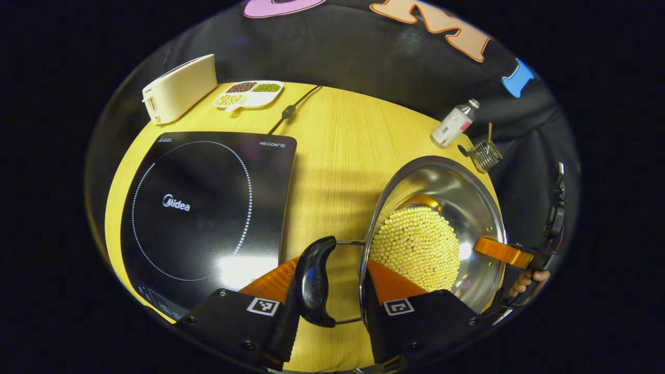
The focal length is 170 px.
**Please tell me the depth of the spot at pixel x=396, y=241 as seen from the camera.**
176 millimetres

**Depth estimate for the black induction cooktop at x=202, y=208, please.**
137 millimetres

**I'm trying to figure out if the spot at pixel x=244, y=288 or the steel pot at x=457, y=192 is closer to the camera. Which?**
The spot at pixel x=244, y=288

